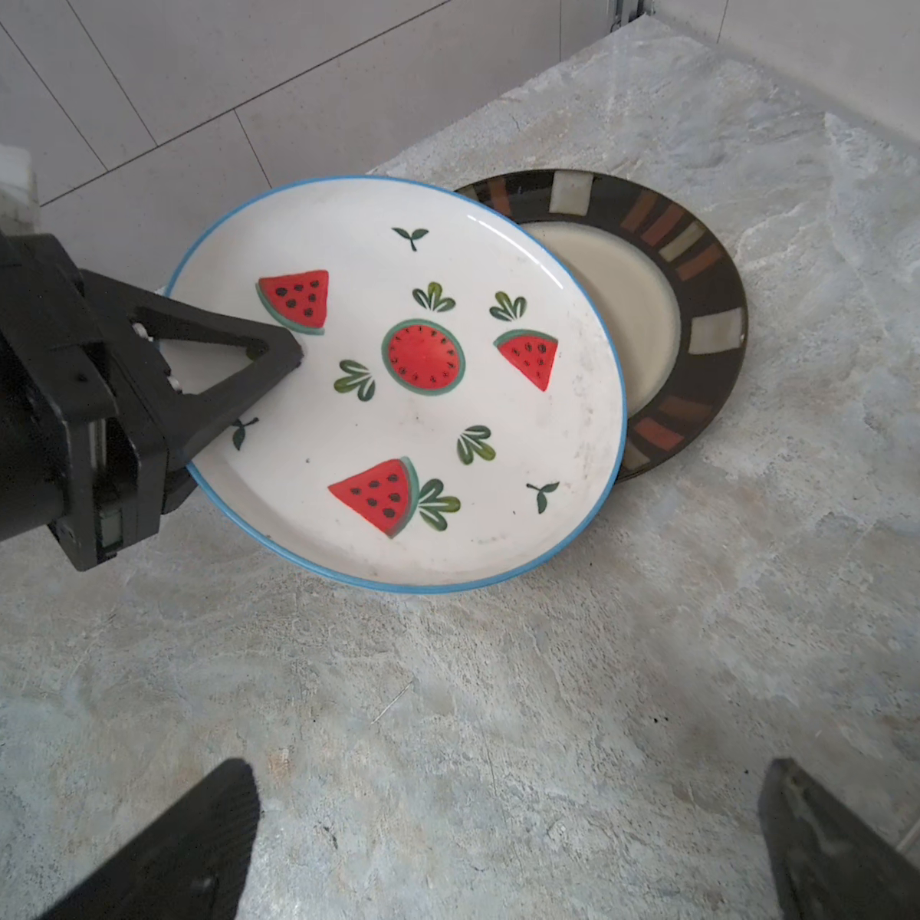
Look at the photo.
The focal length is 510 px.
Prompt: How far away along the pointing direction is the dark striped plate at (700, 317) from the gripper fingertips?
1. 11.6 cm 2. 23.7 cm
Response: 2

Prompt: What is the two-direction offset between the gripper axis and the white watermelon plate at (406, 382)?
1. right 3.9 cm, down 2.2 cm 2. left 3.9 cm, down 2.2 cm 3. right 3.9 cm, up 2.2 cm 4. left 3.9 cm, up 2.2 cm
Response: 4

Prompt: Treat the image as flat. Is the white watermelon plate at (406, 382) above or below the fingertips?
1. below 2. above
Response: 2

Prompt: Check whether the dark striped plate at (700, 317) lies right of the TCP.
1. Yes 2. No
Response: 1

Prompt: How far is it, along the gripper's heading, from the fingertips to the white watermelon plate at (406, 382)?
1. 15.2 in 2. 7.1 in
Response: 2

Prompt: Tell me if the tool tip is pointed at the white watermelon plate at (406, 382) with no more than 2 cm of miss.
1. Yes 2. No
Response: 2

